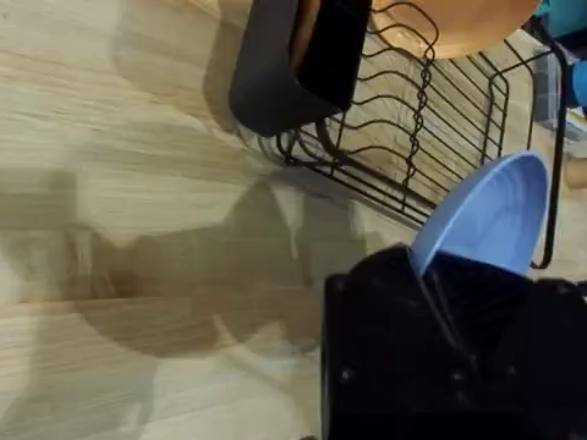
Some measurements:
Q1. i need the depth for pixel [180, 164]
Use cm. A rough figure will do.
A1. 35cm

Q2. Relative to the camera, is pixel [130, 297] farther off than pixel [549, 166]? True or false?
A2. false

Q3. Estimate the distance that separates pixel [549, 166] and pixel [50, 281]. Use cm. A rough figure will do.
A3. 78cm

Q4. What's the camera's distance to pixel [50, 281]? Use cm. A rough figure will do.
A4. 30cm

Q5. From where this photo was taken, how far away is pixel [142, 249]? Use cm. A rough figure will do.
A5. 33cm

